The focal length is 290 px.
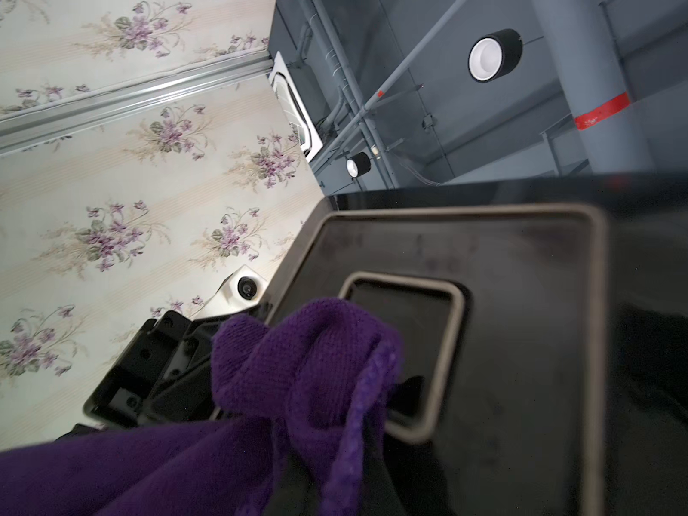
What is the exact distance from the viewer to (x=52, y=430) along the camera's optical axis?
505 mm

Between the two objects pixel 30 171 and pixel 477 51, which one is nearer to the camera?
pixel 30 171

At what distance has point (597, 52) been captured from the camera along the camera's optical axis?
1.112 m

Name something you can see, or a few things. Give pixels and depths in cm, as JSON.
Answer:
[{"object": "purple cloth", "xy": [309, 357], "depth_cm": 8.3}]

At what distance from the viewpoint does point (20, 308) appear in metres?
0.495

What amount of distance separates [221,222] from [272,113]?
0.284 metres

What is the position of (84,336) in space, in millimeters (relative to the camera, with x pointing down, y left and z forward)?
(136, 486, 530)

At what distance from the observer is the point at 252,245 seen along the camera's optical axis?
66.8 cm

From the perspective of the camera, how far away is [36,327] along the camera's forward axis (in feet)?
1.649

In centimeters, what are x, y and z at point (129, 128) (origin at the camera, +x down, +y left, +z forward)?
(-24.5, 43.6, 57.3)

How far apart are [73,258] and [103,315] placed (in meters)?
0.114

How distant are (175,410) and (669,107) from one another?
1926 mm

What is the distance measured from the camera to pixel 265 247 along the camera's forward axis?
68.2cm

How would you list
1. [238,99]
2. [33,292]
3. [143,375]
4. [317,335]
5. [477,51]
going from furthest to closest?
[477,51] > [238,99] > [33,292] > [143,375] > [317,335]

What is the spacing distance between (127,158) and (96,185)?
0.073 metres

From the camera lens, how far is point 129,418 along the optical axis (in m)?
0.167

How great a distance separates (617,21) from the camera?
162.8cm

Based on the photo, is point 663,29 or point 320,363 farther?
point 663,29
